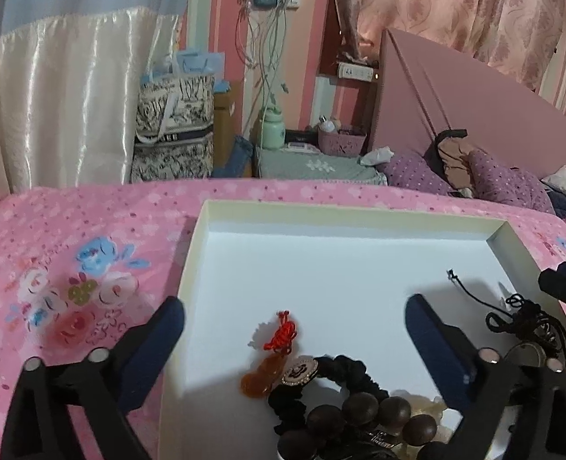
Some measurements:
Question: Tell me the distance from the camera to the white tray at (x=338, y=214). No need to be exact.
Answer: about 23 centimeters

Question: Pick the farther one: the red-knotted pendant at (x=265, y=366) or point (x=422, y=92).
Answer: point (x=422, y=92)

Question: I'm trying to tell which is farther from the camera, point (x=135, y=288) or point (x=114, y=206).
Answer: point (x=114, y=206)

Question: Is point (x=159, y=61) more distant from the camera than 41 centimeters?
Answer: yes

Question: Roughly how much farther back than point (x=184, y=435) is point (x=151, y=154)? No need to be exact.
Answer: about 56 centimeters

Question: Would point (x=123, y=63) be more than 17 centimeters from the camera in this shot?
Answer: yes

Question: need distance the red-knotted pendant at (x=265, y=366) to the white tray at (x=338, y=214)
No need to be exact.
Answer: about 14 centimeters

